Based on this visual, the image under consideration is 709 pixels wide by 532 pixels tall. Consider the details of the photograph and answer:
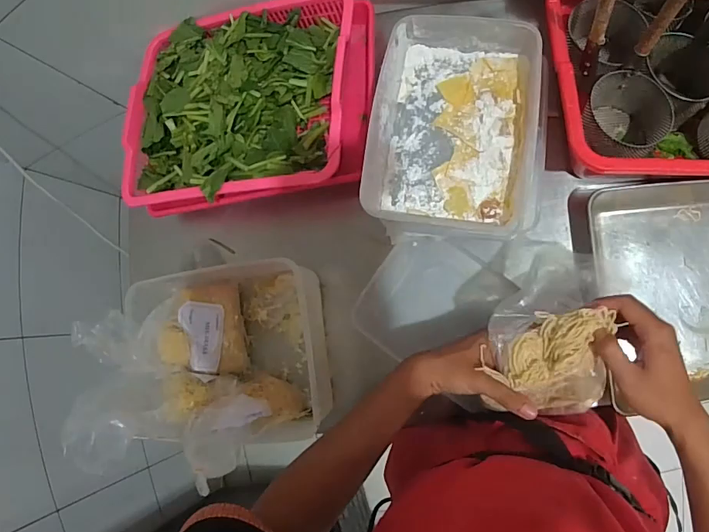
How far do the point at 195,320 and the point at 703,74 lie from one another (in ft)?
2.34

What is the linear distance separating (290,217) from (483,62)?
33.5cm

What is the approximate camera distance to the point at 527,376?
0.40m

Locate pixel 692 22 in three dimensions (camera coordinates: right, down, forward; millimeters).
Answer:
(391, -332, 432)

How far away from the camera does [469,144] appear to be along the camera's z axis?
1.664 ft

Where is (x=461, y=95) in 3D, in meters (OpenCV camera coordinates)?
(0.113, -0.198, 0.514)

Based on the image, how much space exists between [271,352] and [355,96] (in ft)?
1.20

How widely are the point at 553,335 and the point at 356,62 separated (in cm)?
45.9

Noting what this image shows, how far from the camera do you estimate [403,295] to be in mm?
606

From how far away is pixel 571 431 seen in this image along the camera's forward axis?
424 millimetres

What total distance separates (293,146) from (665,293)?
0.52 metres

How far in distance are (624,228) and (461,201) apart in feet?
0.74

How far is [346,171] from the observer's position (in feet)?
2.01

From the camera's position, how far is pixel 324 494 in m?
0.40

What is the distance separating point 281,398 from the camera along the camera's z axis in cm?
59.4

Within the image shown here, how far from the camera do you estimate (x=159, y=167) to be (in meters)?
0.66

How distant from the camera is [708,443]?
308 millimetres

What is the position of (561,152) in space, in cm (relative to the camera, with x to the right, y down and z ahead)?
(24.1, -14.2, 52.2)
